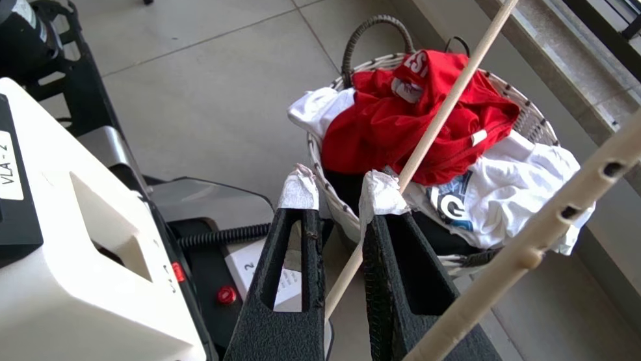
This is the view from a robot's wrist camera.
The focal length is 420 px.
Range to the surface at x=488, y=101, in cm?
About 63.0 centimetres.

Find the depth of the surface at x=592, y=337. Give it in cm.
Depth: 83.5 centimetres.

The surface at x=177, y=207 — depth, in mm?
It's 672 millimetres away.

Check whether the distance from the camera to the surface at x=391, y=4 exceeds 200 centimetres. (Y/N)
N

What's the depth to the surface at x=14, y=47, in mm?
The depth is 461 millimetres.

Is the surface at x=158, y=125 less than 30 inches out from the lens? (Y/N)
N

